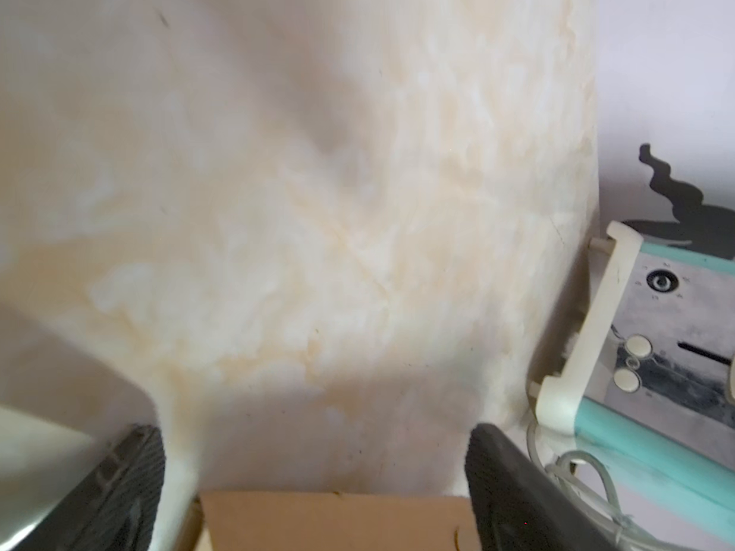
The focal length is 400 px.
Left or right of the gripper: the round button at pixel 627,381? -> Right.
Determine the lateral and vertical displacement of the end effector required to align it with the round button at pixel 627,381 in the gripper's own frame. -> Right by 9.2 inches, down by 5.5 inches.
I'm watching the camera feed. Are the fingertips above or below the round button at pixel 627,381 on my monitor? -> Below.
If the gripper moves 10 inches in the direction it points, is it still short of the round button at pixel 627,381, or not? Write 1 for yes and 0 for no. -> 0
